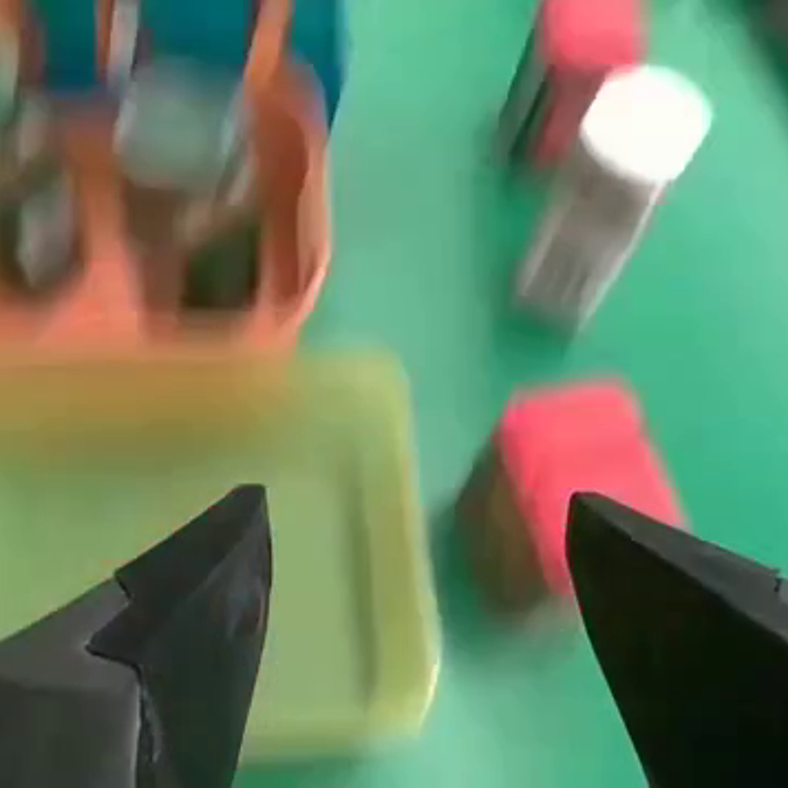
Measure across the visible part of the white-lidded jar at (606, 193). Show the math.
True size ≈ 4.0 cm
Edges: (564, 168), (649, 218)
Size in the image = sqrt((649 - 564)^2 + (218 - 168)^2) = 99 px
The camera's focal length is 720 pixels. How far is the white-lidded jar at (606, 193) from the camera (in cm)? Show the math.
Distance from the camera = focal length * true size / size in the image = 720 * 4.0 / 99 = 29.1 cm
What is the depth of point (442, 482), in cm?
31.5
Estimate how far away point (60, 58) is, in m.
0.350
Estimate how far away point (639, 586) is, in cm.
8.2
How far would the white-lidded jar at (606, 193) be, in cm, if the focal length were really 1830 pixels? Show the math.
Distance from the camera = focal length * true size / size in the image = 1830 * 4.0 / 99 = 73.9 cm
